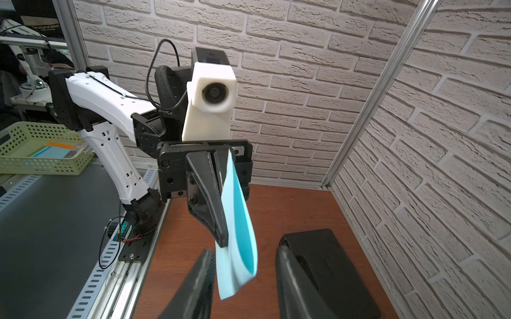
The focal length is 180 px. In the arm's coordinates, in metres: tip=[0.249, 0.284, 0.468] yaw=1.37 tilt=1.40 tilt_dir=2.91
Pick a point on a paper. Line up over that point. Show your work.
Paper: at (237, 234)
Going straight down, the gripper lands at: (249, 260)
Error right in the picture: about -0.006 m
Error up in the picture: about 0.018 m
Picture right, in the arm's axes = (cos(yaw), sin(yaw)) = (cos(1.37), sin(1.37)) = (0.199, 0.980)
Picture up, in the arm's axes = (-sin(yaw), cos(yaw)) = (-0.980, 0.199)
Move = error right * picture right + error up * picture up = -0.006 * (0.199, 0.980) + 0.018 * (-0.980, 0.199) = (-0.019, -0.002) m
New position = tip + move = (0.249, 0.284) + (-0.019, -0.002) = (0.230, 0.282) m
Length of the move = sqrt((-0.019)^2 + (-0.002)^2) = 0.019 m
Lined up to begin with (within 0.02 m)? 0.019 < 0.02, so yes
